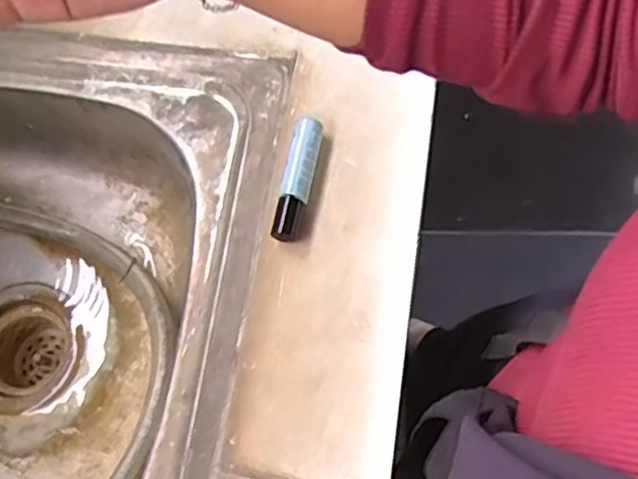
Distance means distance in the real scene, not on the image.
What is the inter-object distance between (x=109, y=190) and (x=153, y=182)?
4.2 centimetres

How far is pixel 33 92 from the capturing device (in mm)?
516

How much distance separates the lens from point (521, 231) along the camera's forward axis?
1.267 metres

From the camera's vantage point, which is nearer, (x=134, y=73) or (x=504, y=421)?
(x=504, y=421)

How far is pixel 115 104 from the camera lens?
50.5 centimetres

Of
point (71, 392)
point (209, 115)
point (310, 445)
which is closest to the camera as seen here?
point (310, 445)

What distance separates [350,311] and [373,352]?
30mm

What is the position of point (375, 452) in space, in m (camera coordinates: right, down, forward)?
(0.034, 0.129, 0.412)

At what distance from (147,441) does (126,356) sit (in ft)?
0.438

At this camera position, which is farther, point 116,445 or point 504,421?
point 116,445

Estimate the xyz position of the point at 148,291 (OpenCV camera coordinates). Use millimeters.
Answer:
(-133, 41, 532)

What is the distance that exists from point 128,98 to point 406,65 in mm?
258

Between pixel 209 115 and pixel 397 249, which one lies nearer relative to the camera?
pixel 397 249

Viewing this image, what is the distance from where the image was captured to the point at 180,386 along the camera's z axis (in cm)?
43.4

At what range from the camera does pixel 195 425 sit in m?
0.422

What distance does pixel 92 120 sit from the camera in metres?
0.529

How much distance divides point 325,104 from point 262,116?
0.046 metres

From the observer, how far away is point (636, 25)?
10.86 inches

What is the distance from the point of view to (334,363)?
42.9 cm

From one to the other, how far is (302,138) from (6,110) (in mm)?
255

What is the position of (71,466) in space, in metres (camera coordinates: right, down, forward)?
(-0.191, 0.175, 0.526)

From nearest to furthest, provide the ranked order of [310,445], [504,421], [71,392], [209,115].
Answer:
[504,421]
[310,445]
[209,115]
[71,392]

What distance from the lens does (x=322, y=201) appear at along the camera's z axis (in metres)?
0.464
